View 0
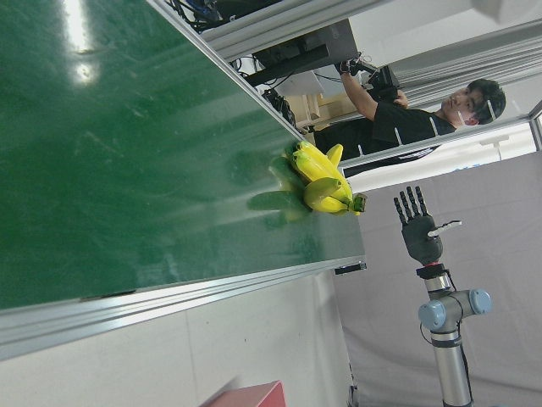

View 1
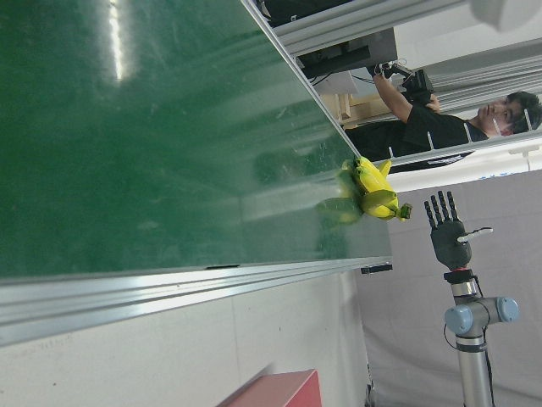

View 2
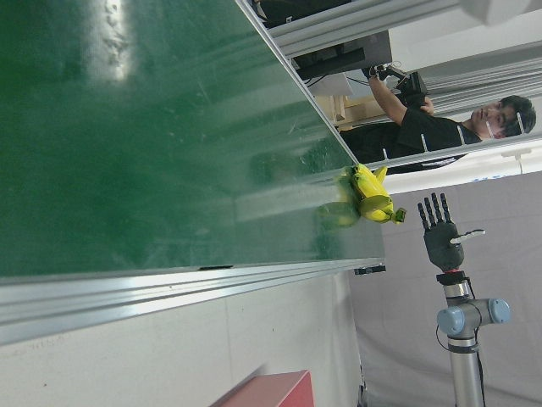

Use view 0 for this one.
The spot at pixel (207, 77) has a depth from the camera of 43.1 cm.
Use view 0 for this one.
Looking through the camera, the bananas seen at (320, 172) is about 77.4 cm away.
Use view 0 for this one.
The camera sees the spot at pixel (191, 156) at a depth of 35.4 cm.
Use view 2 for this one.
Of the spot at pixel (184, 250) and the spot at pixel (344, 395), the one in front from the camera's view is the spot at pixel (184, 250).
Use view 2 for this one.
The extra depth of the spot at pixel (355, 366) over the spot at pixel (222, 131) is 130.4 cm.
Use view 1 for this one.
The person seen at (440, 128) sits 175.6 cm from the camera.
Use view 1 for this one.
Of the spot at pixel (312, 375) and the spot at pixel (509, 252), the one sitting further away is the spot at pixel (509, 252).
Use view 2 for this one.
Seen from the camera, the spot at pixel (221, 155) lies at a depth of 28.2 cm.
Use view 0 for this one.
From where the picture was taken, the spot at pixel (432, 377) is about 155.0 cm away.
